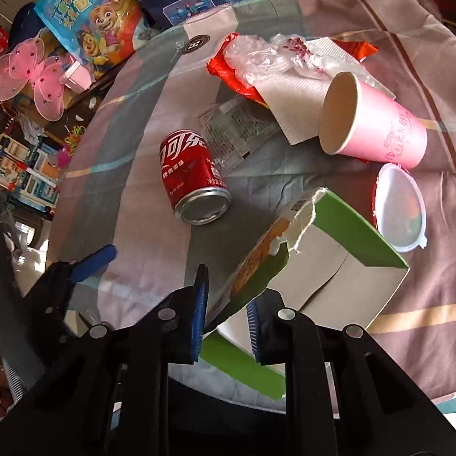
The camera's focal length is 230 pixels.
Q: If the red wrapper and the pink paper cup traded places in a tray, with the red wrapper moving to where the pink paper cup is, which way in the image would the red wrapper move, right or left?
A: Right.
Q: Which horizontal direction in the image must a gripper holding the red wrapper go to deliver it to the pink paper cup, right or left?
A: Right.
